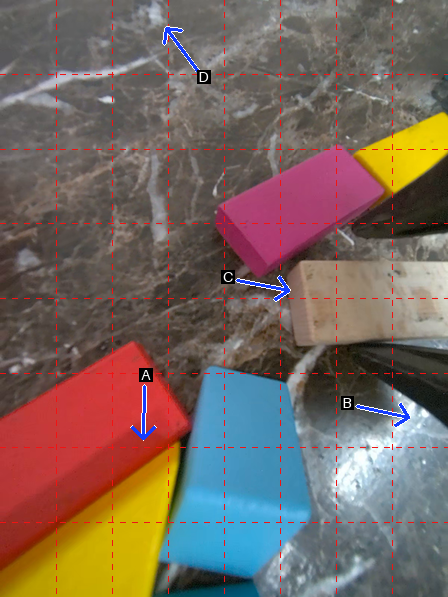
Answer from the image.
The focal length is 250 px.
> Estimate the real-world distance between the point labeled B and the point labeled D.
They're about 0.215 meters apart.
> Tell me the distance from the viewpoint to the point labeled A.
I'd estimate 0.068 meters.
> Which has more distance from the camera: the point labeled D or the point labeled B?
The point labeled D is deeper.
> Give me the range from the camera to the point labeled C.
Its depth is about 0.099 meters.
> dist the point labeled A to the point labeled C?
My estimate is 0.068 meters.
